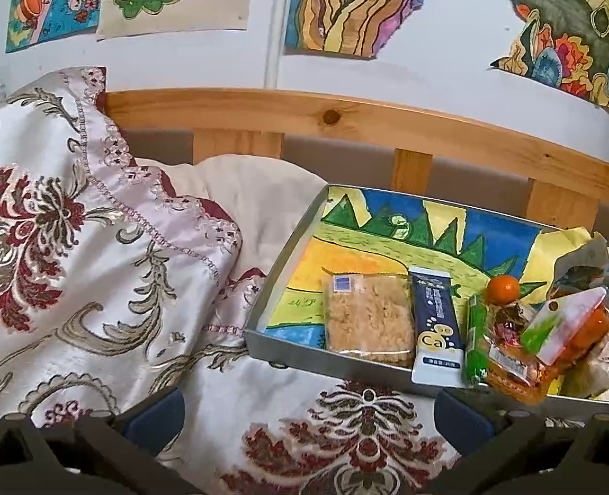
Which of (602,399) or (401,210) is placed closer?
(602,399)

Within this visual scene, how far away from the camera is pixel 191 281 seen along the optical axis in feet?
1.05

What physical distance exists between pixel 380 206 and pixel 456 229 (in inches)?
3.76

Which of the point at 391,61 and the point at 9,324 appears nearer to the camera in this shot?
the point at 9,324

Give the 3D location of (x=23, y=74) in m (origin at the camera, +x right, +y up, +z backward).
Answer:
(-0.521, 0.344, -0.545)

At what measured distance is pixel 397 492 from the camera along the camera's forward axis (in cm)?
19.6

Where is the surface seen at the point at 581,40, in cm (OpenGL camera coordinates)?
(40.7, 32.9, -42.0)

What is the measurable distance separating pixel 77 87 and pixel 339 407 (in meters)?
0.47

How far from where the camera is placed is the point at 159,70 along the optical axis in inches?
20.75

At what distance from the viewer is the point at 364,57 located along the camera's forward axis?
1.612 feet

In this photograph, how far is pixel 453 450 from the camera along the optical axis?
0.23m

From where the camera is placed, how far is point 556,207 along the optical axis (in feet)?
1.49

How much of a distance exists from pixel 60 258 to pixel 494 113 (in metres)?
0.56

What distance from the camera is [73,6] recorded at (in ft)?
1.61

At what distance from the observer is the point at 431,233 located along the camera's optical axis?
1.456 feet

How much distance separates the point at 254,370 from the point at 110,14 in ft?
1.93

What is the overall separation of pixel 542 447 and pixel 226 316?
0.990ft

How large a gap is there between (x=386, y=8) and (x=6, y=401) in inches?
22.96

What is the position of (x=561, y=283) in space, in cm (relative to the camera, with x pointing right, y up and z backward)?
(24.1, -2.7, -31.1)

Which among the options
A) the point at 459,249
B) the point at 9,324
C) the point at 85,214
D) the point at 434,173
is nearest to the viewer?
the point at 9,324

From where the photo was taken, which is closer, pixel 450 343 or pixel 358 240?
pixel 450 343

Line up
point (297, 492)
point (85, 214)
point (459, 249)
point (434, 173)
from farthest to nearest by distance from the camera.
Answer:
1. point (434, 173)
2. point (459, 249)
3. point (85, 214)
4. point (297, 492)

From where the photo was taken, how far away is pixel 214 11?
0.49m
